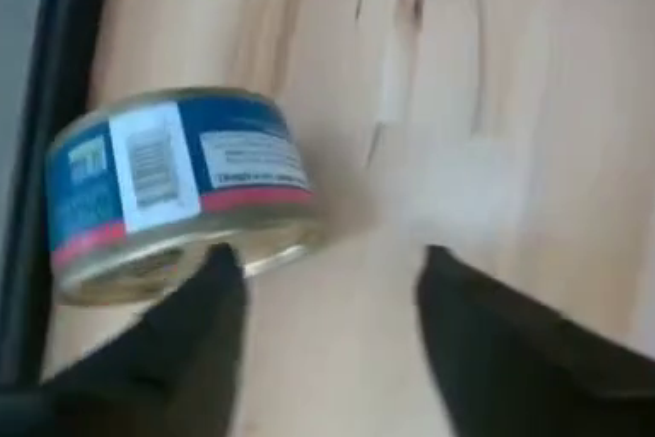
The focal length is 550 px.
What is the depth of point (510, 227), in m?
0.174
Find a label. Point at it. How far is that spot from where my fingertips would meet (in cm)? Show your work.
Where the fingertips would meet: at (329, 277), depth: about 11.0 cm
Label: at (195, 156), depth: about 14.1 cm
Forward = object depth - fingertip depth = 14.1 - 11.0 = 3.1 cm
Right of the fingertips: about -3.1 cm
Down from the fingertips: about -2.5 cm
Total distance = sqrt(forward^2 + right^2 + down^2) = sqrt(3.1^2 + (-3.1)^2 + (-2.5)^2) = 5.0 cm
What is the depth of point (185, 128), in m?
0.143
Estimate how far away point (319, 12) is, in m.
0.207
